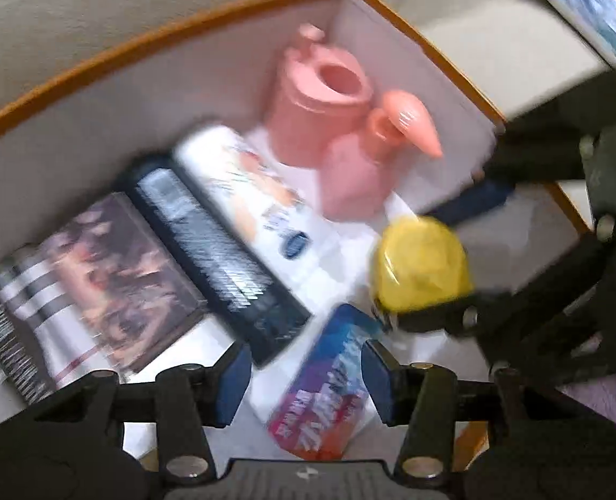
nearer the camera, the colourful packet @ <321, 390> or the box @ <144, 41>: the box
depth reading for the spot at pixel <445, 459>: 2.4 inches
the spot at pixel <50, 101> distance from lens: 5.4 inches
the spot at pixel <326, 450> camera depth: 8.0 inches
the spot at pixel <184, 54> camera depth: 6.9 inches
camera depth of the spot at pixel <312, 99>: 9.0 inches
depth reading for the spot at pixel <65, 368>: 6.4 inches
